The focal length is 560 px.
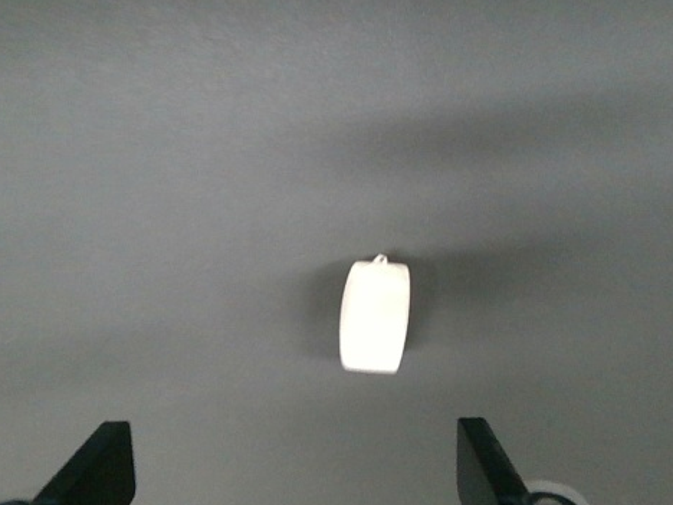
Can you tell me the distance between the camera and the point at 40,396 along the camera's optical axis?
1.220 feet

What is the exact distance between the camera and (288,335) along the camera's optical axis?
35.4 cm

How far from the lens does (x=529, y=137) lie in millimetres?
314

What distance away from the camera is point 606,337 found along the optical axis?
0.349 meters

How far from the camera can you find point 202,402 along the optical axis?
370 mm

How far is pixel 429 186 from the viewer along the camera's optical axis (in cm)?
32.3

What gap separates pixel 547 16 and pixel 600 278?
0.509 feet

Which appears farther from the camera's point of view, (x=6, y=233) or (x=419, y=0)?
(x=6, y=233)

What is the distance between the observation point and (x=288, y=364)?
0.360 m

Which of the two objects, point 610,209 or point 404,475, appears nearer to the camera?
point 610,209

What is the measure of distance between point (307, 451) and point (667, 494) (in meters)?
0.249

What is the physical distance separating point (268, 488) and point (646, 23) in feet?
1.212

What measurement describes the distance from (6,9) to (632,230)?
14.82 inches

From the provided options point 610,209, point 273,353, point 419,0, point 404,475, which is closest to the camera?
point 419,0

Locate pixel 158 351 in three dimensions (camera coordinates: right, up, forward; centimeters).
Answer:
(-11.5, -6.4, 35.9)

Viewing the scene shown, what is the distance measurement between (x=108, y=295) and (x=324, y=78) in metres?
0.189

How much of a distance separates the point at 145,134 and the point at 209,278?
0.093m

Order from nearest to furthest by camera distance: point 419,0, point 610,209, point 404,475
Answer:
point 419,0 → point 610,209 → point 404,475

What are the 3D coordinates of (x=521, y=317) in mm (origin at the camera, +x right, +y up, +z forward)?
(114, -40, 346)

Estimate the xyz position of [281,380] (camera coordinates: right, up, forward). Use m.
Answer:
(-0.036, -0.083, 0.363)

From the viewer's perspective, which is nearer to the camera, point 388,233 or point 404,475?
point 388,233

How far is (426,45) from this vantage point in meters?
0.301

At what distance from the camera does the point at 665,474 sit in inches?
14.88
